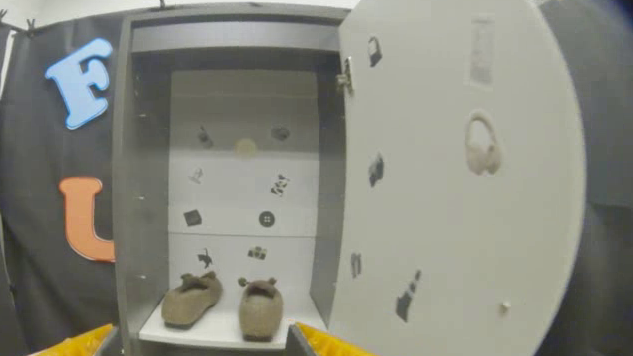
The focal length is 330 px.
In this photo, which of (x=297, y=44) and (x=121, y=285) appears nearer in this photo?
(x=121, y=285)

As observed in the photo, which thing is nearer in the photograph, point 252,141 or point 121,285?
point 121,285

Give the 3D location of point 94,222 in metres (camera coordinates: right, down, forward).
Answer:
(-0.650, 0.144, 0.801)

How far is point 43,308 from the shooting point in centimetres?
69.6

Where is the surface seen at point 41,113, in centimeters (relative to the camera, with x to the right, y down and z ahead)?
(-90.1, -29.7, 81.2)

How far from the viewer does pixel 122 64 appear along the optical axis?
443 mm

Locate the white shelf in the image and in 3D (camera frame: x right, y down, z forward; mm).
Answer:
(212,332), at (-171, 320, 508)

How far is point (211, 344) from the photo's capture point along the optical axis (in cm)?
47.3

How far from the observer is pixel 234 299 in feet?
2.286

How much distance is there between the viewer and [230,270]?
743 mm

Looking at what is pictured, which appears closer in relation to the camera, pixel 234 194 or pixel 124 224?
pixel 124 224

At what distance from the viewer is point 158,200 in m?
0.637

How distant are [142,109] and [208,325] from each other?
491mm

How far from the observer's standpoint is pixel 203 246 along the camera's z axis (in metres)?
0.733

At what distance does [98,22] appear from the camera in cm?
92.1

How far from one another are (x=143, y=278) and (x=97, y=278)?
433 mm

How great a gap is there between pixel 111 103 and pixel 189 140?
41.3cm

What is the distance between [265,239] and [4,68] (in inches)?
47.71
